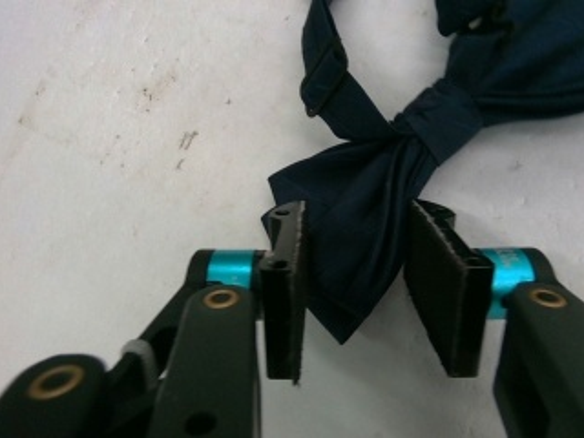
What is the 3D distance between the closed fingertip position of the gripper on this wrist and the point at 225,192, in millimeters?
50

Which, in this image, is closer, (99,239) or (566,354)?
(566,354)

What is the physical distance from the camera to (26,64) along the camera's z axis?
0.20m

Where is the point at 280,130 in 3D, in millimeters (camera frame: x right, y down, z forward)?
(-4, -30, 136)

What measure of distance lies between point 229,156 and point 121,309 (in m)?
0.07

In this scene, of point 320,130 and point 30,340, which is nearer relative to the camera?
point 320,130

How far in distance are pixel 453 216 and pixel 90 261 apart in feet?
0.43

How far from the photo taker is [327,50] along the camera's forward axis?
0.354 ft

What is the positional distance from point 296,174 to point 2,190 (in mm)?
151

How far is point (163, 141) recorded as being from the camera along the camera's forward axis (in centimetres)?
15.5

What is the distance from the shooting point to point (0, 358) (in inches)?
6.30

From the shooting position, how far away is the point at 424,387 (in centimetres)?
10.0

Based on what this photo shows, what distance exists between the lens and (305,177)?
11.0 centimetres

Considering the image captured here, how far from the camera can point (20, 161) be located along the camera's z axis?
186 millimetres

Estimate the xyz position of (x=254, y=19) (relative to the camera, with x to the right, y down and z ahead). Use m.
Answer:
(-0.014, -0.077, 0.153)

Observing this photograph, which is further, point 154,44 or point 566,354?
point 154,44

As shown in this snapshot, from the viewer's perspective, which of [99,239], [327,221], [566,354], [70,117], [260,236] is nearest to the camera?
[566,354]

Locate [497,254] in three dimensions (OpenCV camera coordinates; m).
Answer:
(0.040, 0.007, 0.075)

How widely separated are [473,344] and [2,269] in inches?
7.27

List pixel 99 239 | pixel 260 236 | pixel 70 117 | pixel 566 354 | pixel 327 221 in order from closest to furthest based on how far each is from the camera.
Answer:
pixel 566 354 < pixel 327 221 < pixel 260 236 < pixel 99 239 < pixel 70 117

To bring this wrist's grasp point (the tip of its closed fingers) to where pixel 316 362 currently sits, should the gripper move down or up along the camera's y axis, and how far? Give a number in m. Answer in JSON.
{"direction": "down", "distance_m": 0.034}

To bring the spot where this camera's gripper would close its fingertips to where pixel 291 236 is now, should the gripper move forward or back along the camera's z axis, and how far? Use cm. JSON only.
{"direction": "back", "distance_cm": 2.9}

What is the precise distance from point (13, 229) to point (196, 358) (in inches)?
6.34

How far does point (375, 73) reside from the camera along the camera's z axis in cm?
12.7

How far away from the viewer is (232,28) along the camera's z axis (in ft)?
0.51

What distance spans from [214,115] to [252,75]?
0.067 ft

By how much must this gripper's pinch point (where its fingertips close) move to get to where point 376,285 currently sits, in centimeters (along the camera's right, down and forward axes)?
(0.4, 0.9, -1.9)
